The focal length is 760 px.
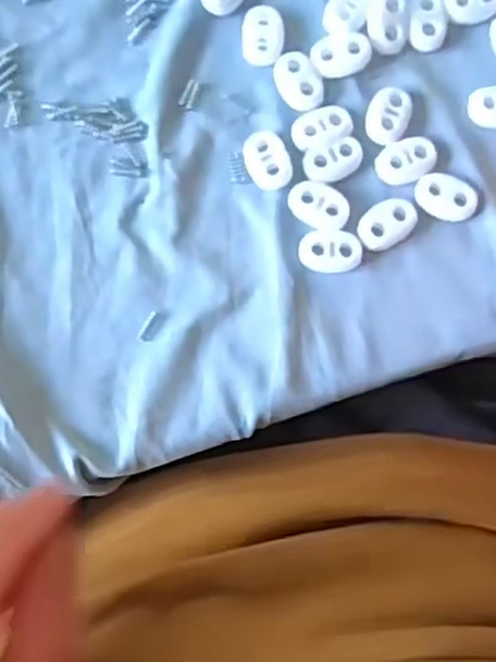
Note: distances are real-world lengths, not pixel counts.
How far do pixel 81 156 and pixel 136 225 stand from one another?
0.034 meters

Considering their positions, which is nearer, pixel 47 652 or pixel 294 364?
pixel 47 652

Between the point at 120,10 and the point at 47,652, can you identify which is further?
the point at 120,10

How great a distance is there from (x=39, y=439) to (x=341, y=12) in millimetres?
194

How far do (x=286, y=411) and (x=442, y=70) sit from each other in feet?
0.478

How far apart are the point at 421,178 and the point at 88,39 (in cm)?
13.6

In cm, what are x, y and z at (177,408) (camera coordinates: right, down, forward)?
(-2.5, 2.8, 26.7)

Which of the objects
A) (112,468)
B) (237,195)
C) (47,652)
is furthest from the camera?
(237,195)

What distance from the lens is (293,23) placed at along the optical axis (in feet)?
0.999

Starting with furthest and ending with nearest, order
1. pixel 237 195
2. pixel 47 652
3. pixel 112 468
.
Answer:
pixel 237 195 > pixel 112 468 > pixel 47 652

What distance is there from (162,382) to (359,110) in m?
0.125

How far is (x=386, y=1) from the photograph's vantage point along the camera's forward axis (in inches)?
11.87

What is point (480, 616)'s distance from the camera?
22.9cm

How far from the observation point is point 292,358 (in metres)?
0.273

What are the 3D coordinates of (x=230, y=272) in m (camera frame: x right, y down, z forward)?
(-0.007, -0.020, 0.282)

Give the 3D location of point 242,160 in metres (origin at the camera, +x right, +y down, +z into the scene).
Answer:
(-0.002, -0.062, 0.290)

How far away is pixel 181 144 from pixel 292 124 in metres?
0.042

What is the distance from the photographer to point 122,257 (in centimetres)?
28.2

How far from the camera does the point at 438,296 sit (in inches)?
11.11

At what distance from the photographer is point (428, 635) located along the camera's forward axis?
0.711 ft

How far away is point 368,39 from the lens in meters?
0.301

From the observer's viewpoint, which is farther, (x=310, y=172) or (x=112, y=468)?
(x=310, y=172)

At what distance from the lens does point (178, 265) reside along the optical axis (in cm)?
28.1
